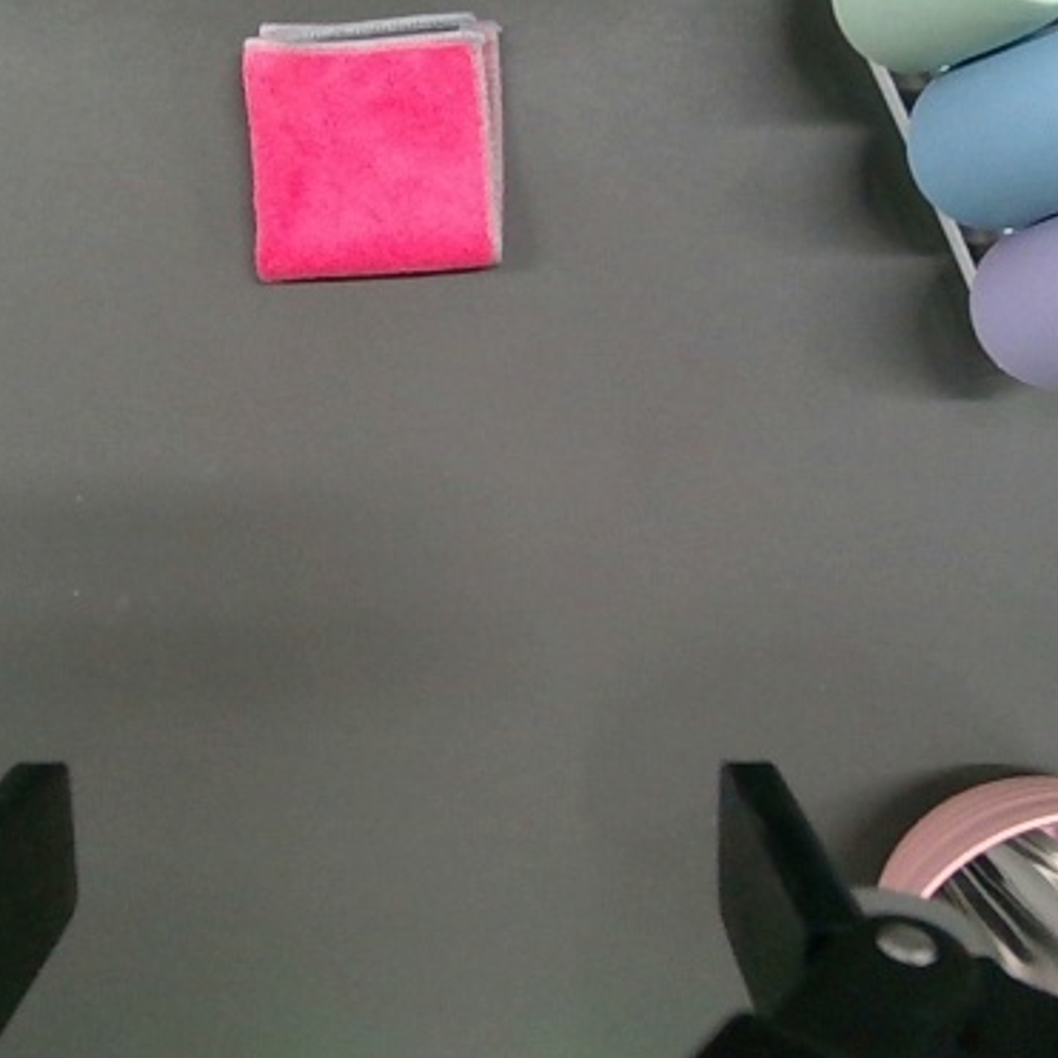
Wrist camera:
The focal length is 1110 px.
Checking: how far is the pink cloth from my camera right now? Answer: 52.6 cm.
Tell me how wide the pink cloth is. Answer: 11.9 cm.
